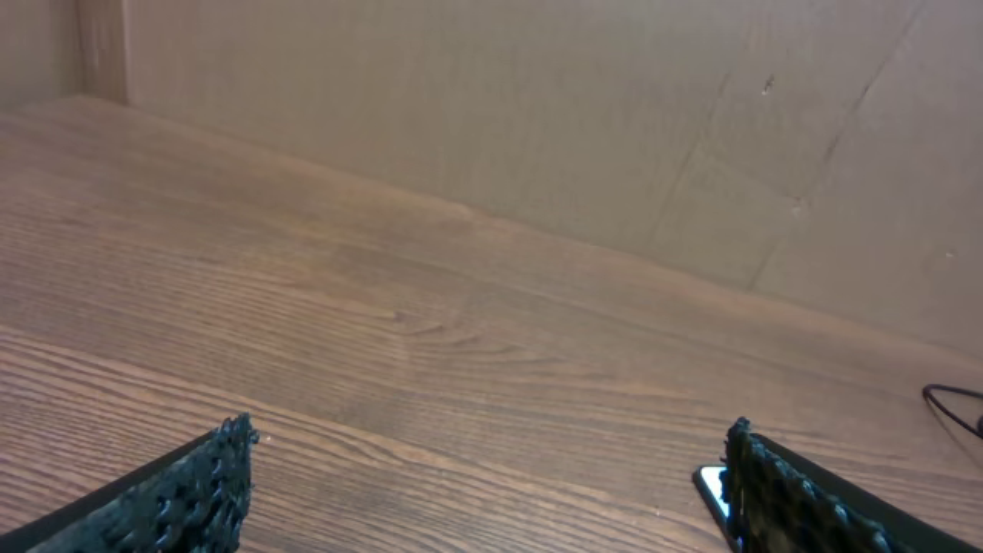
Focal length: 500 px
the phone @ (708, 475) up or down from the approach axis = Down
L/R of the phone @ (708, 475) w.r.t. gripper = Right
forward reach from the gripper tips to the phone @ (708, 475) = 16.9 centimeters
